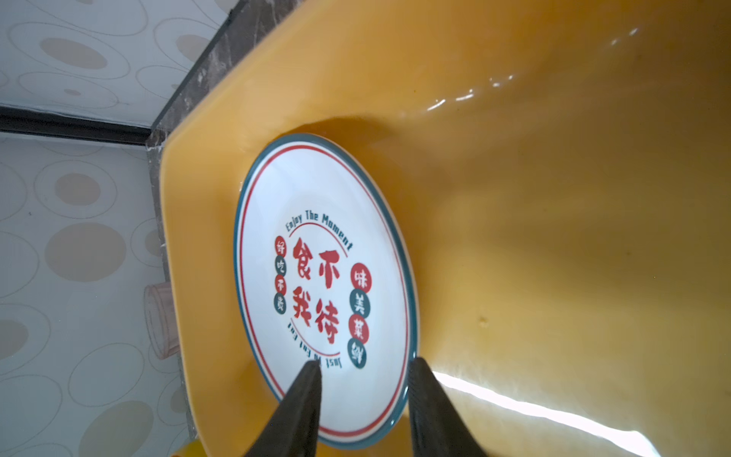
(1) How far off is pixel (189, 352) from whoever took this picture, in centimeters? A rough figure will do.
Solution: 23 cm from the camera.
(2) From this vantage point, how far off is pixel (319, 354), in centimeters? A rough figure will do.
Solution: Close to 20 cm.
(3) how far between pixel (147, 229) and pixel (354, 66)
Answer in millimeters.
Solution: 648 mm
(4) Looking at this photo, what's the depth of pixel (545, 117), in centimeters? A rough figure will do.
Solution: Roughly 10 cm from the viewpoint.
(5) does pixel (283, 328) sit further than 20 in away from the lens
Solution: No
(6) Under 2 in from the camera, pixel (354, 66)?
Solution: No
